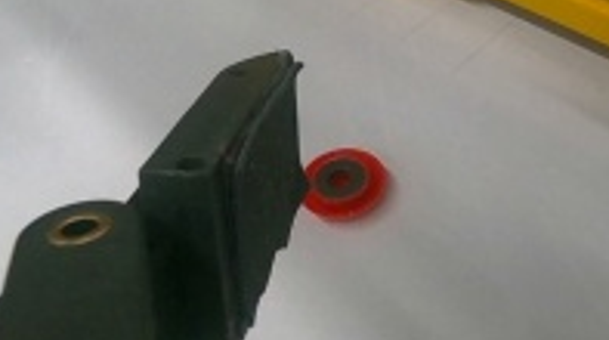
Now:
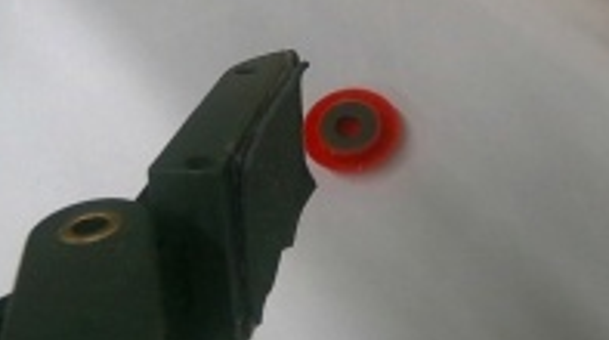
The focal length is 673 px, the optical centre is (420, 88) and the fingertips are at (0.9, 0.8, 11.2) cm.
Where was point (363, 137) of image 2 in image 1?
[353, 188]
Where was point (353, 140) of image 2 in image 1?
[344, 190]
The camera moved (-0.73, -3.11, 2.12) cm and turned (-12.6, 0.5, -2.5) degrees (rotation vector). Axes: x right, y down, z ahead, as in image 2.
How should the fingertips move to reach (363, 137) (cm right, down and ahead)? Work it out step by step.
In image 1: (353, 188)
Lens distortion: small
Without the rotation = (353, 188) rotated by (12.6, -0.5, 2.5) degrees = (347, 36)
Parallax in y = 36 - 137 = -101 px
Pixels from centre = 36 - 88 = -52 px
Depth = (focal length * move down - pixels from centre * move ahead) / parallax = (673 * (-3.11) - (-52) * 2.12) / (-101) = (-2093.03 - (-110.24)) / (-101) = -1982.79 / (-101) = 19.6 cm
Right of the camera = (x - centre x) * depth / focal length = (363 - 420) * 19.6 / 673 = -1.7 cm
Down from the camera = (y - centre y) * depth / focal length = (137 - 88) * 19.6 / 673 = 1.4 cm
From the fingertips = (right, down, depth) - fingertips = (-1.7, 1.4, 19.6) - (0.9, 0.8, 11.2) = (-2.6, 0.6, 8.4) cm
Between the fingers? no
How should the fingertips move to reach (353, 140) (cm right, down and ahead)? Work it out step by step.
In image 1: (344, 190)
Lens distortion: small
Without the rotation = (344, 190) rotated by (12.6, -0.5, 2.5) degrees = (338, 38)
Parallax in y = 38 - 140 = -102 px
Pixels from centre = 38 - 88 = -50 px
Depth = (focal length * move down - pixels from centre * move ahead) / parallax = (673 * (-3.11) - (-50) * 2.12) / (-102) = (-2093.03 - (-106)) / (-102) = -1987.03 / (-102) = 19.5 cm
Right of the camera = (x - centre x) * depth / focal length = (353 - 420) * 19.5 / 673 = -1.9 cm
Down from the camera = (y - centre y) * depth / focal length = (140 - 88) * 19.5 / 673 = 1.5 cm
From the fingertips = (right, down, depth) - fingertips = (-1.9, 1.5, 19.5) - (0.9, 0.8, 11.2) = (-2.8, 0.7, 8.3) cm
Between the fingers? no
